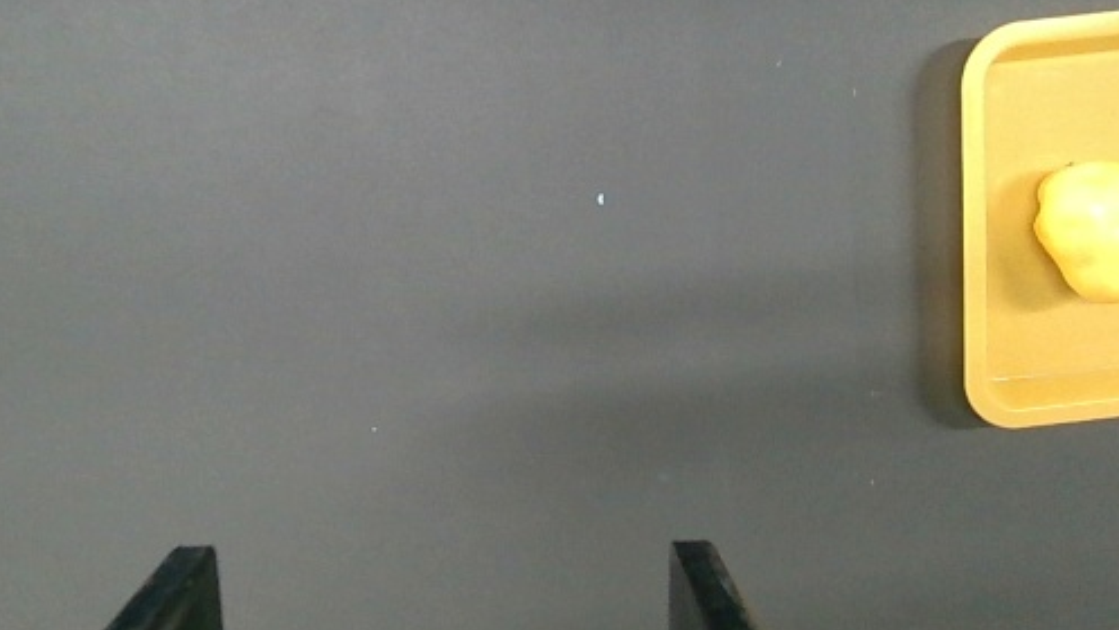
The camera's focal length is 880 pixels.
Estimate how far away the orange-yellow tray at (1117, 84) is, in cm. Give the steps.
Real size: about 26.4 cm
Opposite edges: (1088, 16), (1088, 419)
Apparent size = 419 - 16 = 403 px
Distance from the camera = focal length * real size / apparent size = 880 * 26.4 / 403 = 57.6 cm
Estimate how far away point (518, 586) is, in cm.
61.8
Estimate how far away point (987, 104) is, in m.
0.567
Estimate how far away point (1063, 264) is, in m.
0.554
